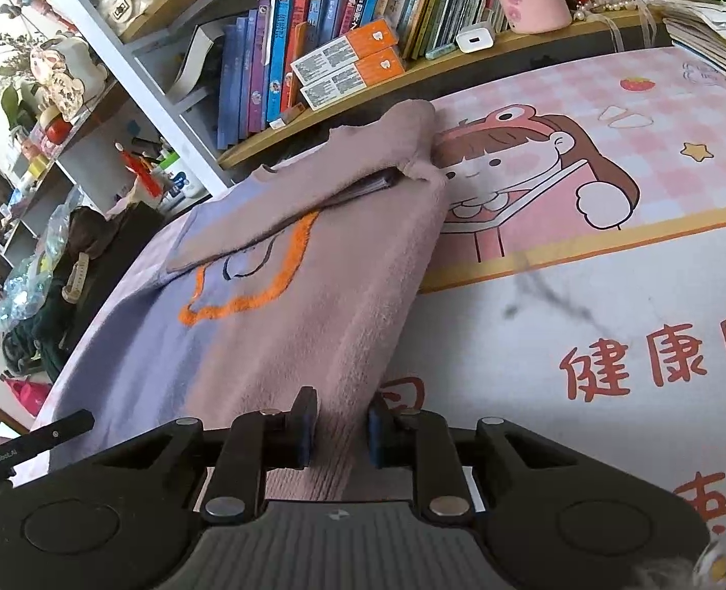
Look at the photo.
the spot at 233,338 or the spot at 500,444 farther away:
The spot at 233,338.
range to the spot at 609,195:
0.184 m.
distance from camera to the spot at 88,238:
0.582 m.
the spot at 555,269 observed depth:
0.172 m.
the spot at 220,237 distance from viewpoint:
0.350 m.
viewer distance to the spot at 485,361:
0.158 m.
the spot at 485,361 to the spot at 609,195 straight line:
0.129 m.
